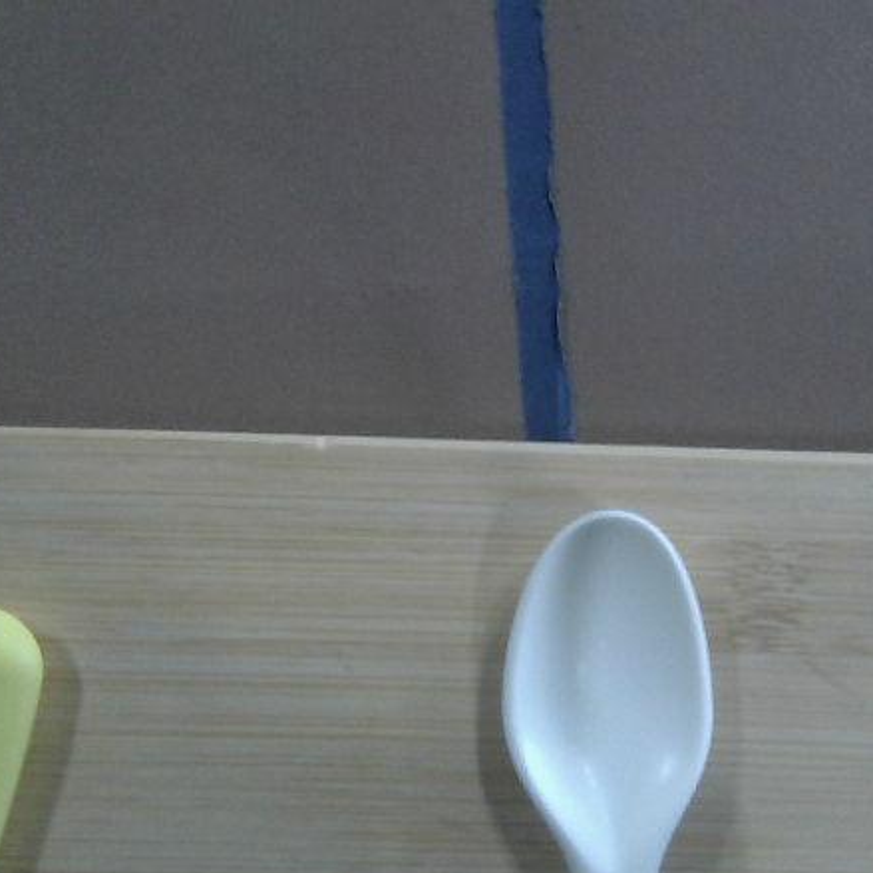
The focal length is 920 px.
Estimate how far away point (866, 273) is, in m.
0.18
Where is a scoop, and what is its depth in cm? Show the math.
Location: (607, 671)
Endpoints: (506, 732), (710, 732)
Size in the image = 710 − 506 = 204 px
True size ≈ 3.2 cm
Distance from the camera = focal length × true size / size in the image = 920 × 3.2 / 204 = 14.4 cm
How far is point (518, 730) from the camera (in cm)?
14.5
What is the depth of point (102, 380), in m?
0.17
